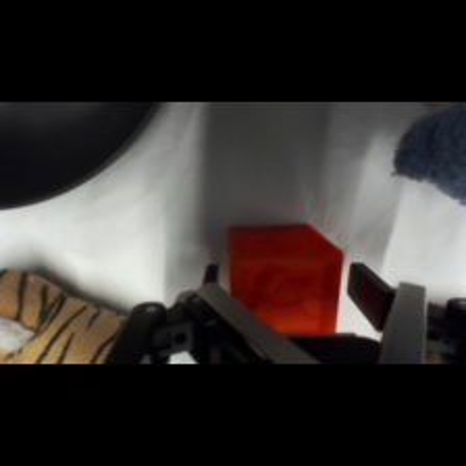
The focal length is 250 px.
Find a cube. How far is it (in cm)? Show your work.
Position in the image: (286, 277)
Endpoints: (229, 279), (340, 279)
Span in pixels = 340 - 229 = 111 px
True span ≈ 5.6 cm
Depth = focal length × true span / span in pixels = 250 × 5.6 / 111 = 12.6 cm
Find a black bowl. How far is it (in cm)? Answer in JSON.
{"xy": [57, 146], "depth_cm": 13.6}
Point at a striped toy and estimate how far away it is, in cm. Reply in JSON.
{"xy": [53, 313], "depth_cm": 14.7}
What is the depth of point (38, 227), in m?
0.163
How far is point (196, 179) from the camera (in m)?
0.158
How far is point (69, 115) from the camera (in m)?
0.142
